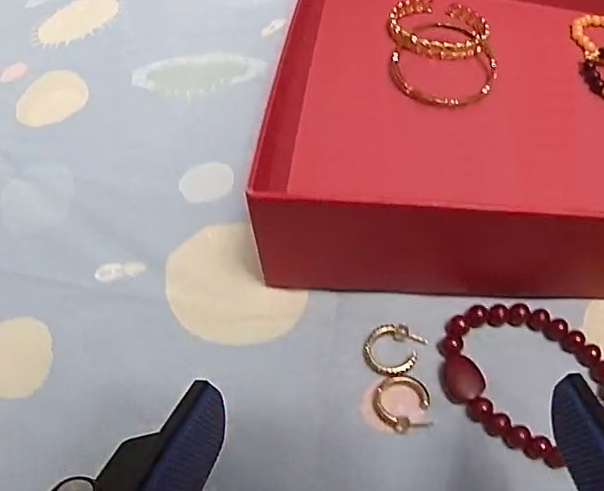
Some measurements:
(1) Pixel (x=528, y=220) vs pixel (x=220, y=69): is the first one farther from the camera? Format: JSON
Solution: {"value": false}
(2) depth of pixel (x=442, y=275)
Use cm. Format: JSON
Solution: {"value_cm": 17.1}
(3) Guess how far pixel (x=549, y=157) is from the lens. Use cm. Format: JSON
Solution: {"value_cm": 22.2}
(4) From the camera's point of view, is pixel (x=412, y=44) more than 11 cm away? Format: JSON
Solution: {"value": true}
